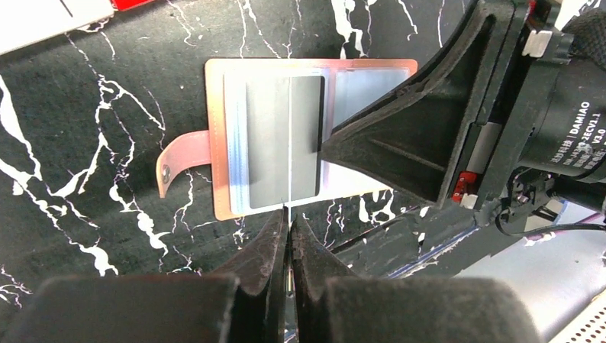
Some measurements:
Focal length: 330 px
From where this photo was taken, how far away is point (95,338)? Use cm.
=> Along the camera's viewing axis, point (95,338) is 2.9 cm out.
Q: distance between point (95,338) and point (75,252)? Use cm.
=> In the real scene, point (95,338) and point (75,252) are separated by 20.0 cm, point to point.
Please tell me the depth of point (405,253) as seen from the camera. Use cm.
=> In camera coordinates, point (405,253) has a depth of 34.0 cm.
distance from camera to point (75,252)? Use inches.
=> Relative to the camera, point (75,252) sits at a depth of 7.4 in.
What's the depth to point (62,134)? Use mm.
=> Point (62,134) appears at a camera distance of 167 mm.
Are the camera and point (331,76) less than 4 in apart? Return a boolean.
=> False
